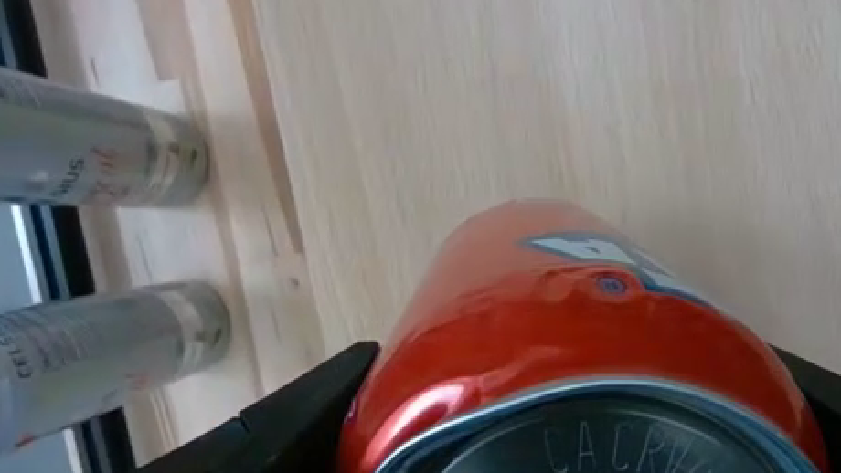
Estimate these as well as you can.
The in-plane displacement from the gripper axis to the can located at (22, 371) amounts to 19.2 centimeters left and 5.7 centimeters down.
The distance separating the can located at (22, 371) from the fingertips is 22.2 centimeters.
